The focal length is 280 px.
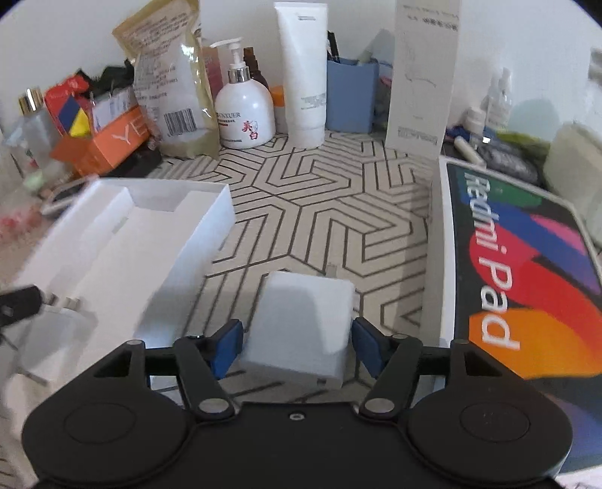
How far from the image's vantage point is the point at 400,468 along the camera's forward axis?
0.039 meters

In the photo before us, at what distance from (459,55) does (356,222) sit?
0.319 metres

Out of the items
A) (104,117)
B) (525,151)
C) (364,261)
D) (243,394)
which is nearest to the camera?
(243,394)

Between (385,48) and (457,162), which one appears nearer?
(457,162)

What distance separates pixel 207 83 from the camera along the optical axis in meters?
0.251

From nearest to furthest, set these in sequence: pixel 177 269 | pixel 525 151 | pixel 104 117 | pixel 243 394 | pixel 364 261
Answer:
pixel 243 394, pixel 177 269, pixel 364 261, pixel 104 117, pixel 525 151

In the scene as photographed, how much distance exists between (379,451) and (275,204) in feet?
0.747

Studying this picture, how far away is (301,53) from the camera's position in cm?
23.3

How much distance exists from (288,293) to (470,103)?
40.7cm

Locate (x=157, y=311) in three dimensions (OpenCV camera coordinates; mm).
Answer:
(-82, 29, 150)

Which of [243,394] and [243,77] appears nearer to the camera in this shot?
[243,394]

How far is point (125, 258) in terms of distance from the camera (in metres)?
0.212

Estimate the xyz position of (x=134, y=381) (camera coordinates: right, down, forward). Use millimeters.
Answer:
(-44, 32, 62)

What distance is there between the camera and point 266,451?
0.045 metres

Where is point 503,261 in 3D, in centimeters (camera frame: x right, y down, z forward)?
(13.2, 0.0, 14.3)

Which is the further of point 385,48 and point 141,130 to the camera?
point 141,130

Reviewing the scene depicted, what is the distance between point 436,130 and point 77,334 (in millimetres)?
402

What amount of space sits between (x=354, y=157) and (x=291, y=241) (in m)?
0.151

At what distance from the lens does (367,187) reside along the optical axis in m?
0.263

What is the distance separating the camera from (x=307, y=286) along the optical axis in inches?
5.72

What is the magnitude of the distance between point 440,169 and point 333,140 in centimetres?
16.1

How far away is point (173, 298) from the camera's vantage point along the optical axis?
0.539 ft

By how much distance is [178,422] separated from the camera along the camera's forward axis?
0.160 ft
